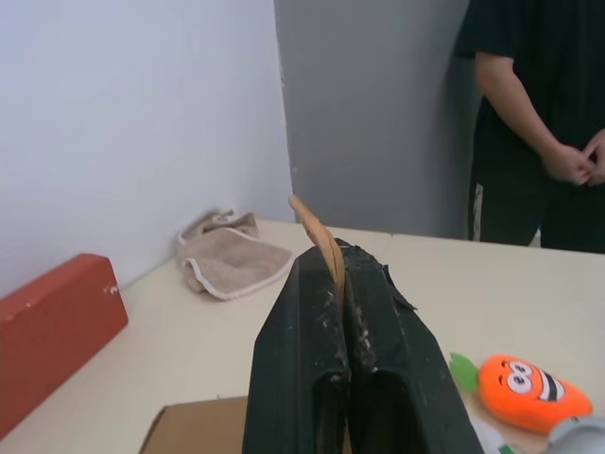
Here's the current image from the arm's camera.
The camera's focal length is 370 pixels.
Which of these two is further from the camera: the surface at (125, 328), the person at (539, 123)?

person at (539, 123)

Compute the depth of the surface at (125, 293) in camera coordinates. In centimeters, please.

61.9

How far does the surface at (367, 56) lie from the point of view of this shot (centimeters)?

88.5

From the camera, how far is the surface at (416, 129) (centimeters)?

93.8

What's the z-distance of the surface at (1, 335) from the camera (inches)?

15.5

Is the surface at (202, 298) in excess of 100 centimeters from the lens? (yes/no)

no

